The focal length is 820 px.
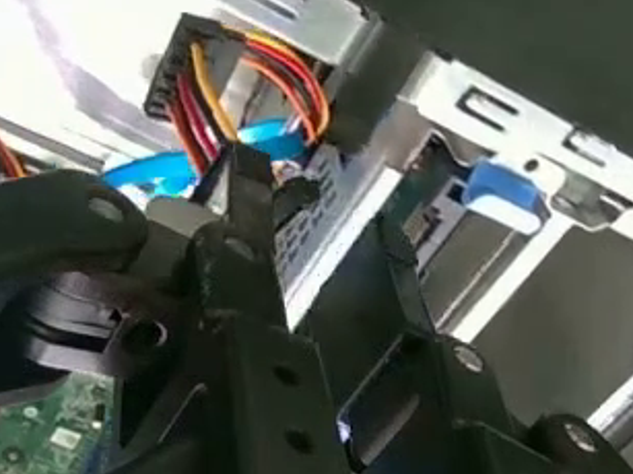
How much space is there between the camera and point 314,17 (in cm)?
14.7

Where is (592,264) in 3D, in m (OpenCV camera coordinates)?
(0.086, 0.009, 0.264)

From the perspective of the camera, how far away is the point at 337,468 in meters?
0.080

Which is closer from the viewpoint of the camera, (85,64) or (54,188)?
(54,188)

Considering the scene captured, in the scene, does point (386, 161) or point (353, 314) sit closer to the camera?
point (353, 314)

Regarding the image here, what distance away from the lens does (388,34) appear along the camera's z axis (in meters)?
0.151

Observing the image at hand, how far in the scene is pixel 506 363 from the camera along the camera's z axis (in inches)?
11.31

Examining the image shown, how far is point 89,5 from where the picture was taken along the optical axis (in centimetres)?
30.7

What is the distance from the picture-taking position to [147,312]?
0.111m

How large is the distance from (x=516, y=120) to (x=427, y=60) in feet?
0.072

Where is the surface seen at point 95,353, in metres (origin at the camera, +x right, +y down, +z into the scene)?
(-0.029, 0.015, 0.106)

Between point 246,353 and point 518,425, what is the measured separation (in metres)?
0.050

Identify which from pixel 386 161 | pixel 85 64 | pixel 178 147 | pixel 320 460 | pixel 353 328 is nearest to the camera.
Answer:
pixel 320 460

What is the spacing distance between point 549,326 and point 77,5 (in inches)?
8.11

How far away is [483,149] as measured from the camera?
0.590ft

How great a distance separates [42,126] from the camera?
0.331 metres

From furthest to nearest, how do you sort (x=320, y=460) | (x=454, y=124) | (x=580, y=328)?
1. (x=580, y=328)
2. (x=454, y=124)
3. (x=320, y=460)

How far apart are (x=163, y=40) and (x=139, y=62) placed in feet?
0.044

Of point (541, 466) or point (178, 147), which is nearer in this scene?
point (541, 466)

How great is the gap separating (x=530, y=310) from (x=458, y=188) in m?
0.114

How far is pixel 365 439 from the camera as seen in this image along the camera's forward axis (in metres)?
0.122

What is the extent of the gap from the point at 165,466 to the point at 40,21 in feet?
0.882

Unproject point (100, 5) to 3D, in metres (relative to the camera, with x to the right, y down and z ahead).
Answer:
(-0.082, -0.088, 0.308)
